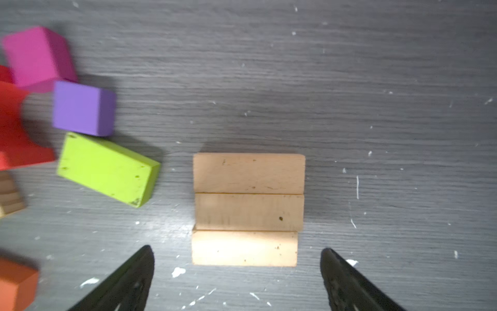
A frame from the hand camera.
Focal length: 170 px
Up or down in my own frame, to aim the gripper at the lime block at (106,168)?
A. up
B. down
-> A
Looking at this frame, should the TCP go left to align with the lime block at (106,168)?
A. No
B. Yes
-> B
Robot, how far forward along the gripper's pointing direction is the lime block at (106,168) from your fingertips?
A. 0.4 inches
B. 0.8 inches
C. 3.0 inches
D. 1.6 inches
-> D
